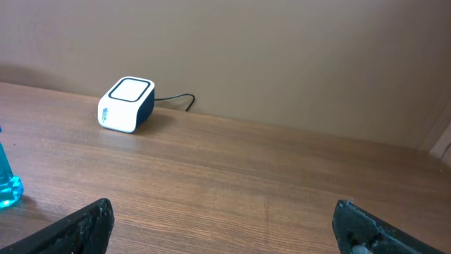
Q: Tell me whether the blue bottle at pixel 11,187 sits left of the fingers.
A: yes
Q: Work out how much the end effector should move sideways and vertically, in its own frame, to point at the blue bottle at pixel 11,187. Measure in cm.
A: It's 26.6 cm to the left and 11.6 cm down in the gripper's frame.
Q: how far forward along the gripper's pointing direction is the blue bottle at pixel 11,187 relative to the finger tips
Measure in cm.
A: 15.2 cm more.
